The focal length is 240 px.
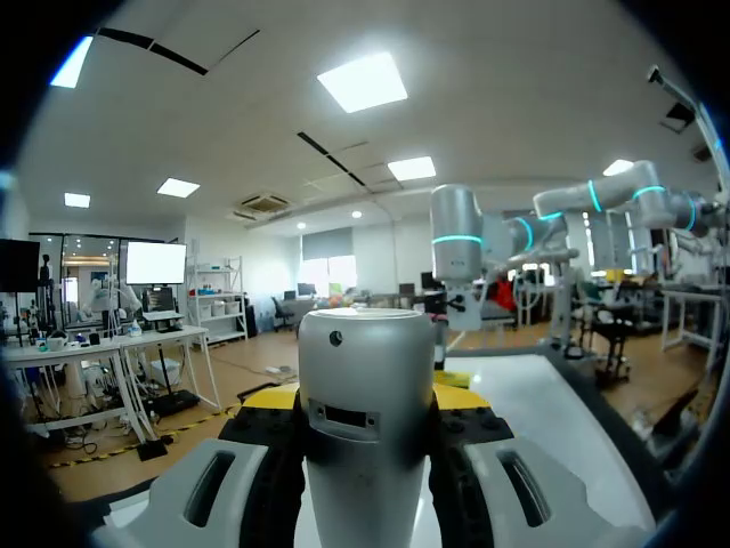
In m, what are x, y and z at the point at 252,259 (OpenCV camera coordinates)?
(-2.820, -0.545, 5.284)

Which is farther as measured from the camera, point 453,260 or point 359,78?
point 359,78

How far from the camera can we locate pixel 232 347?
12.578 ft

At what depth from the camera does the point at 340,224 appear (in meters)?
5.651

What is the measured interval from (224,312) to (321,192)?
9.607 feet

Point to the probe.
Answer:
(365, 412)

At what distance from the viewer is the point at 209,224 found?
419.2 cm

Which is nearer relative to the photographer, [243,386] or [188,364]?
[188,364]

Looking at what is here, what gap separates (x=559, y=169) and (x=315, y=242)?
18.630 feet

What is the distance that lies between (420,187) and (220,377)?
13.543 ft

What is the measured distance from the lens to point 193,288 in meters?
3.745

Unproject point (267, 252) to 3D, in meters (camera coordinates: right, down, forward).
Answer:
(-2.611, -0.751, 5.706)

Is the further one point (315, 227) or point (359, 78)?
point (315, 227)

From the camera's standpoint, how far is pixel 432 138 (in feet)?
7.884

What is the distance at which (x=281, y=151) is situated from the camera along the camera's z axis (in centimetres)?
243.4

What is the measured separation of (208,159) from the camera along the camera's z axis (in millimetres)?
2173

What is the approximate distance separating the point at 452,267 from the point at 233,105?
7.571ft

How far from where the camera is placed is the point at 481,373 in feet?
1.867
